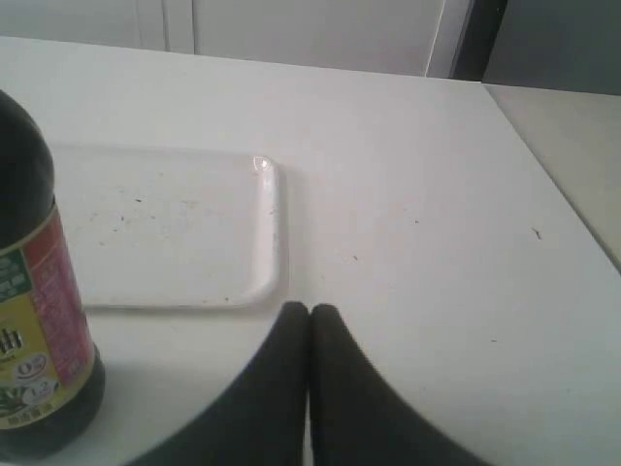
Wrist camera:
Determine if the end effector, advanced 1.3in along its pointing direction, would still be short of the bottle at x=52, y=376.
yes
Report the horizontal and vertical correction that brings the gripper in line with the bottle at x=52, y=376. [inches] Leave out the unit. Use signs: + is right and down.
[-4.2, 2.5]
